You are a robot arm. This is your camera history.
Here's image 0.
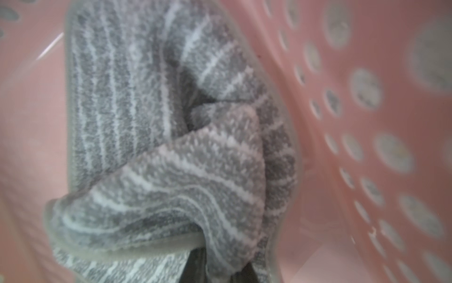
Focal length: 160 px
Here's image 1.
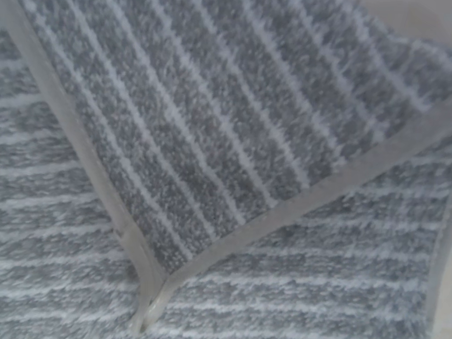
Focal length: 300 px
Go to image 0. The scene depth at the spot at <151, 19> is six centimetres.
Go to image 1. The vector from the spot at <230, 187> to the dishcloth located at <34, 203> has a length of eight centimetres.
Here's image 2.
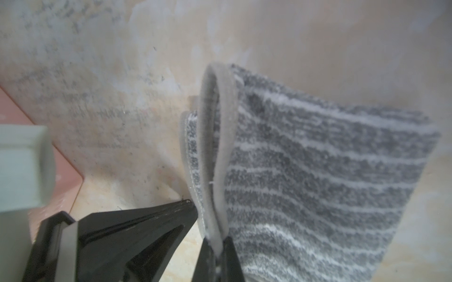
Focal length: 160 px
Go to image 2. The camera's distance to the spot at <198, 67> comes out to eleven centimetres.
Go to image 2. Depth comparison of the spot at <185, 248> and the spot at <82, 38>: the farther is the spot at <185, 248>.
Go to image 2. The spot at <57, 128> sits nineteen centimetres from the camera.
